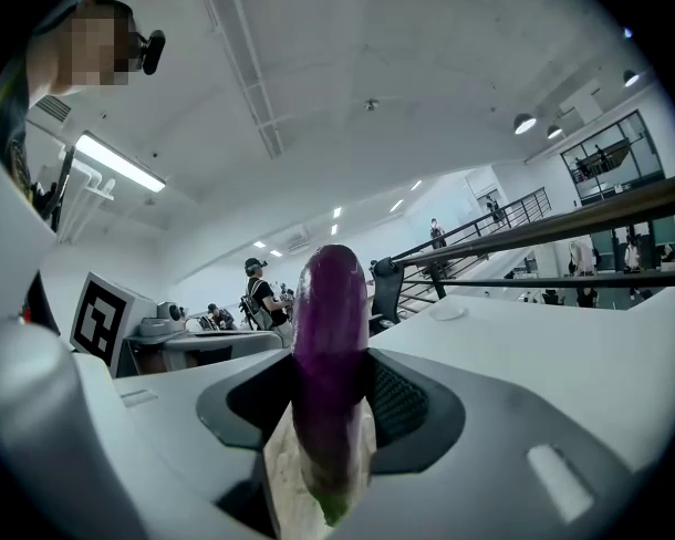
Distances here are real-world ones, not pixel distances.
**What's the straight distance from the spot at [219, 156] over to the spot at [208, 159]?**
around 0.17 metres

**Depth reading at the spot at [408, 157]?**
around 2.69 metres

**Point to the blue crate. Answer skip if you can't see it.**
skip

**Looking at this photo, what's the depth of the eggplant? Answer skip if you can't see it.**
around 0.09 metres

